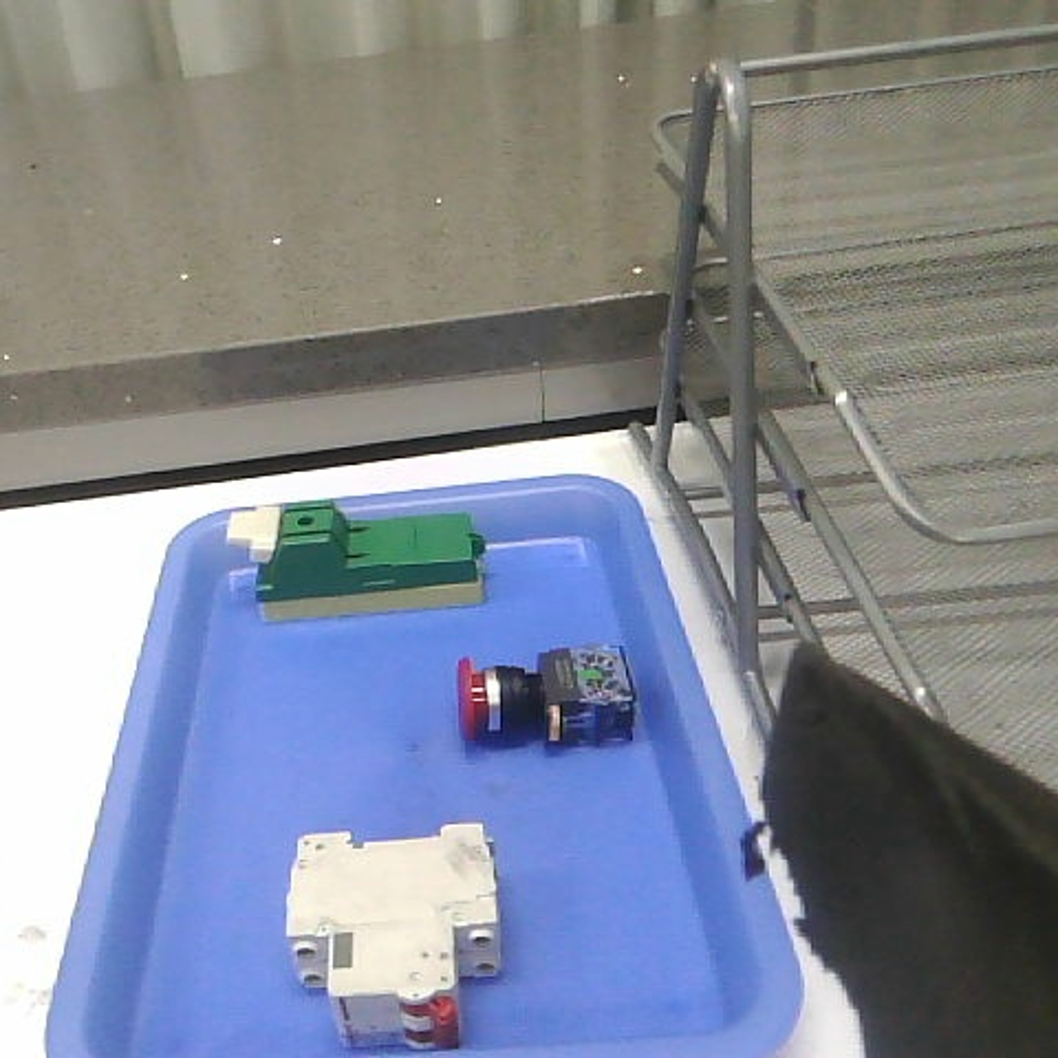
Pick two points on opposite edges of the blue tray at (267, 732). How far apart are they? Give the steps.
Actual span ≈ 25.6 cm
Edges: (113, 767), (730, 767)
Apparent span = 730 - 113 = 617 px
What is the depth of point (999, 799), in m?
0.070
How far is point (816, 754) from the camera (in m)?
0.089
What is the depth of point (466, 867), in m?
0.396
